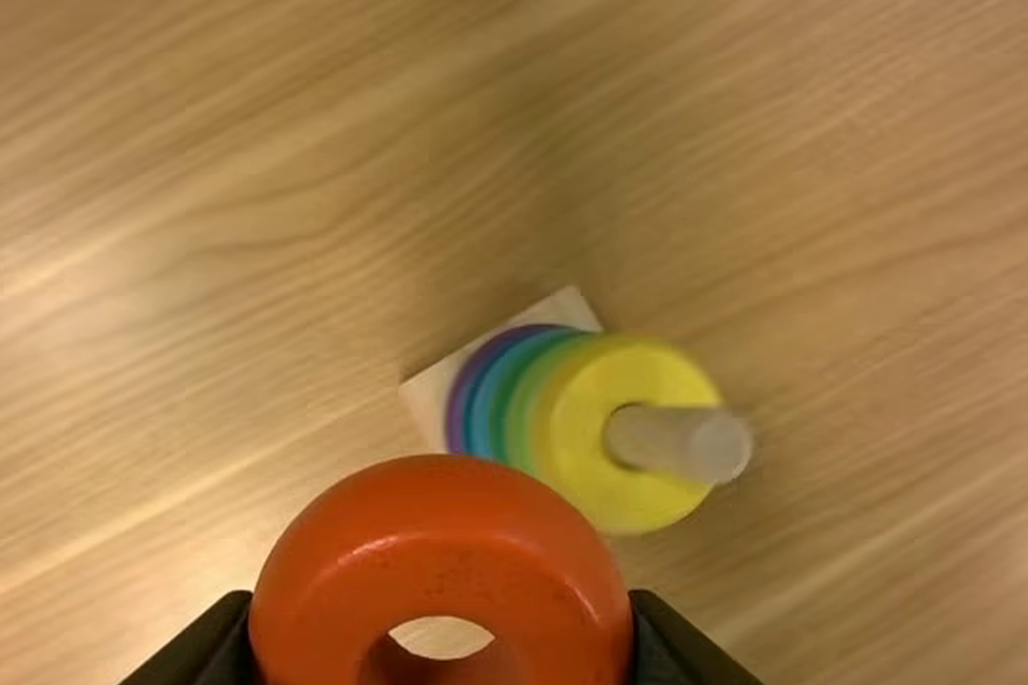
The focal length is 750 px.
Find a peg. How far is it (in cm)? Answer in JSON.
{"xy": [687, 441], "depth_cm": 15.2}
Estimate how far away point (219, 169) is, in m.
0.310
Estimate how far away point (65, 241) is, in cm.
30.5
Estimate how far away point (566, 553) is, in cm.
7.7
